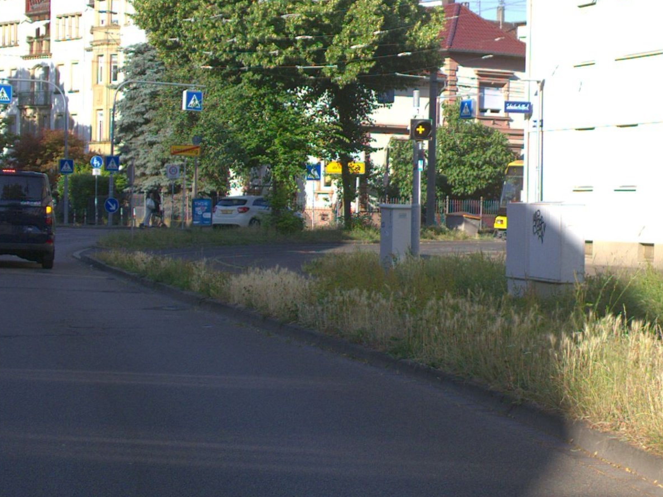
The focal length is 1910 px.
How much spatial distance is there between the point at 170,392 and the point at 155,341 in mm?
5062

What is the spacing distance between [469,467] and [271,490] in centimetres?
132

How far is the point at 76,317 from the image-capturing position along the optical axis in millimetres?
24007

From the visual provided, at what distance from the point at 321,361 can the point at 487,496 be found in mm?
7983

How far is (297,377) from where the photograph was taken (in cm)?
1588

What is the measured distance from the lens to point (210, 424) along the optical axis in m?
12.9

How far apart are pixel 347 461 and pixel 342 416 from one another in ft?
7.17

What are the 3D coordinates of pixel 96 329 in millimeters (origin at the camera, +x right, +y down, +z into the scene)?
(-2648, 909, 21607)

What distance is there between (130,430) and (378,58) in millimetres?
52483

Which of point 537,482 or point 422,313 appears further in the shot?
point 422,313

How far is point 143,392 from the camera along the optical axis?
48.9 feet

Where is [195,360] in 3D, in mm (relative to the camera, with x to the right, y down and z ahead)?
(-1260, 1030, 17715)

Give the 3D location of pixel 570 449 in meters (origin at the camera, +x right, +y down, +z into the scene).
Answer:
(1.44, 1.20, 11.48)

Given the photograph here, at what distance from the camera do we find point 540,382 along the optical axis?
43.6ft

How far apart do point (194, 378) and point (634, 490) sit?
671 cm

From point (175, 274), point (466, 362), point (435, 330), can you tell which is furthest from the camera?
point (175, 274)

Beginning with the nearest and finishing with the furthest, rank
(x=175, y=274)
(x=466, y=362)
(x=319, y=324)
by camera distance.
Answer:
(x=466, y=362), (x=319, y=324), (x=175, y=274)

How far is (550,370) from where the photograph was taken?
12.9m

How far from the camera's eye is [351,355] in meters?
18.3

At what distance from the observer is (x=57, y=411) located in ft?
45.0

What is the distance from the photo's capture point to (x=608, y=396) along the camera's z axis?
1186cm

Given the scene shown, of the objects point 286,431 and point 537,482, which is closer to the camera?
point 537,482
